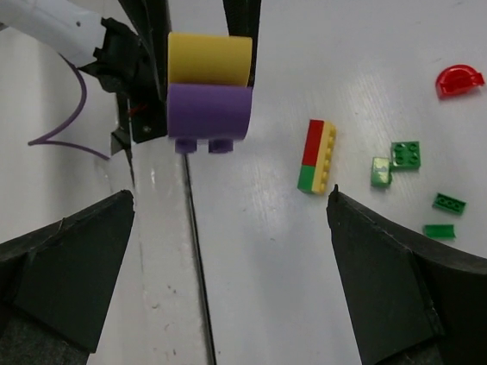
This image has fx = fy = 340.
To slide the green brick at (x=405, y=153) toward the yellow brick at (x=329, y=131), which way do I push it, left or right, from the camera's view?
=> left
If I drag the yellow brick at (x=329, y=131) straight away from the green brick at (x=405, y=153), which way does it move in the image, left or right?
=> left
